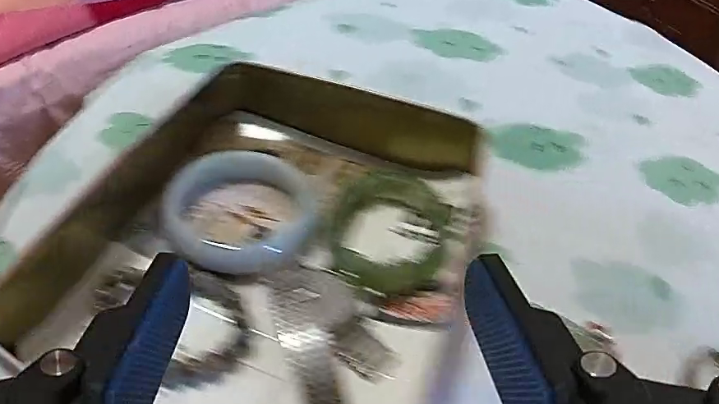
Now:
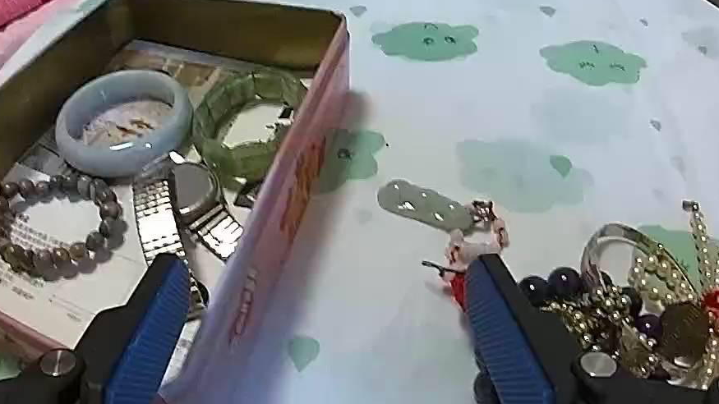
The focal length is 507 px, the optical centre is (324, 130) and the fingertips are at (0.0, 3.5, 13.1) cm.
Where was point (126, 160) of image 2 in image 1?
[252, 259]
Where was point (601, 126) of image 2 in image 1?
[691, 248]
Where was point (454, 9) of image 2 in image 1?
[557, 112]
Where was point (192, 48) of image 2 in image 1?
[306, 130]
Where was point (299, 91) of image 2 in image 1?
[430, 197]
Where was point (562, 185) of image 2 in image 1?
[662, 308]
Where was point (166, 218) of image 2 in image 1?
[313, 337]
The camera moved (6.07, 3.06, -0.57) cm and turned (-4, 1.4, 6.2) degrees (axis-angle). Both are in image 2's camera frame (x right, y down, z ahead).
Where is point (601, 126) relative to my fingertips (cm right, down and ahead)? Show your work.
Same point in image 1: (691, 248)
Lens distortion: too large to triangulate
Depth ≈ 23.9 cm
Right of the camera ≈ 14.6 cm
Down from the camera ≈ -0.2 cm
From the fingertips = (right, down, depth) - fingertips = (14.6, -0.2, 23.9) - (0.0, 3.5, 13.1) = (14.6, -3.7, 10.8) cm
Between the fingers? no
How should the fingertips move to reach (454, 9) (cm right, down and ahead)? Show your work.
Same point in image 1: (557, 112)
Lens distortion: too large to triangulate
Depth ≈ 32.7 cm
Right of the camera ≈ 8.8 cm
Down from the camera ≈ -8.1 cm
From the fingertips = (right, down, depth) - fingertips = (8.8, -8.1, 32.7) - (0.0, 3.5, 13.1) = (8.8, -11.6, 19.6) cm
Between the fingers? no
